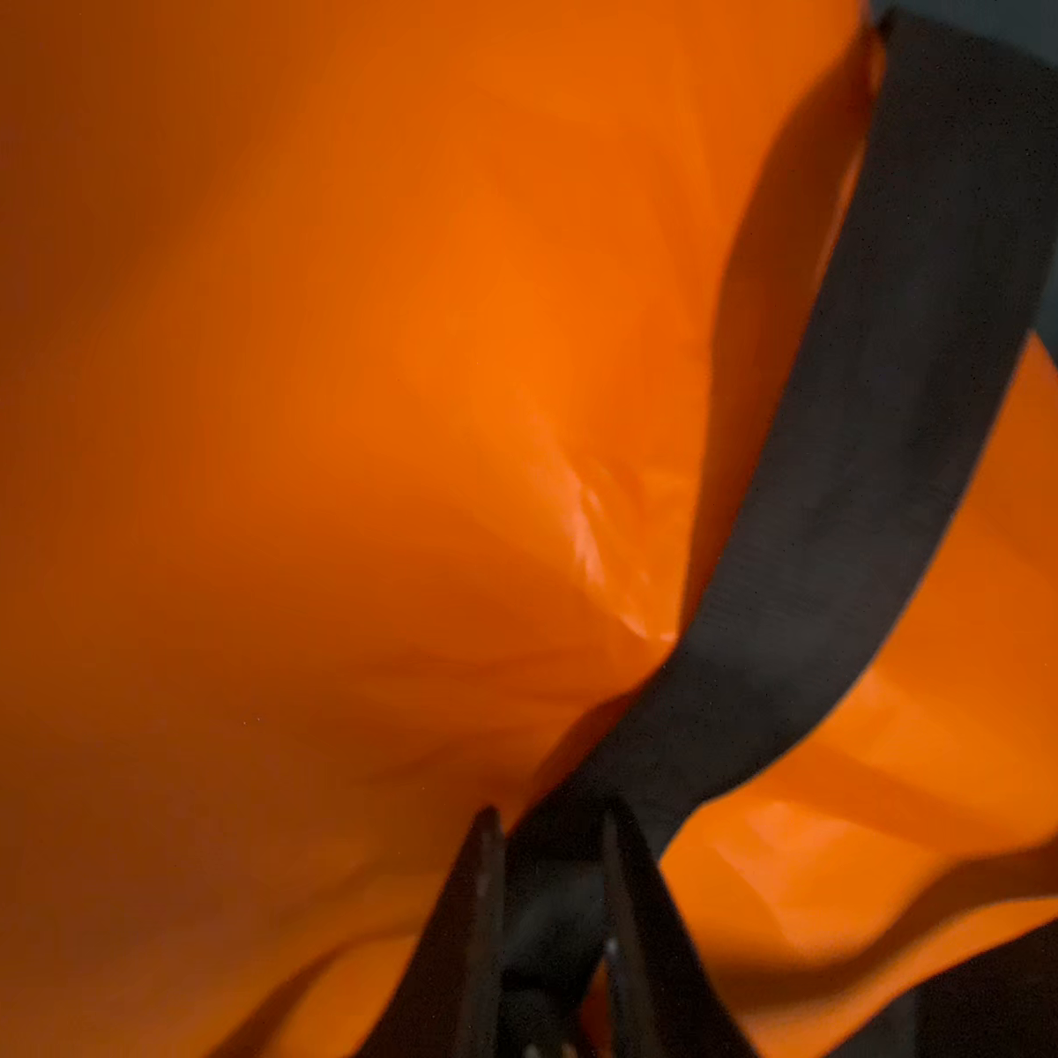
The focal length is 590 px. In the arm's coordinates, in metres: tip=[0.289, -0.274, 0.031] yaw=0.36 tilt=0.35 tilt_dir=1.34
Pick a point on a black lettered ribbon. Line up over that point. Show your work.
Black lettered ribbon: pixel (860, 458)
Where the gripper would land: (543, 844)
Error right in the image: about 0.042 m
Error up in the image: about 0.059 m
Image right, in the arm's axes = (cos(yaw), sin(yaw)) = (cos(0.36), sin(0.36)) = (0.936, 0.352)
Image up, in the arm's axes = (-sin(yaw), cos(yaw)) = (-0.352, 0.936)
Move = error right * image right + error up * image up = 0.042 * (0.936, 0.352) + 0.059 * (-0.352, 0.936) = (0.019, 0.070) m
Target = tip + move = (0.289, -0.274) + (0.019, 0.070) = (0.308, -0.204) m
Distance to move = sqrt(0.019^2 + 0.070^2) = 0.073 m
Lined up already (within 0.02 m)? 0.073 >= 0.02, so no
